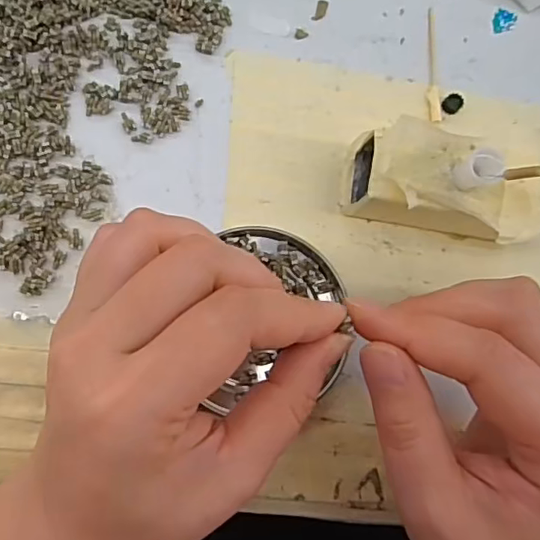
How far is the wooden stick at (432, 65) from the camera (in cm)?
26.7
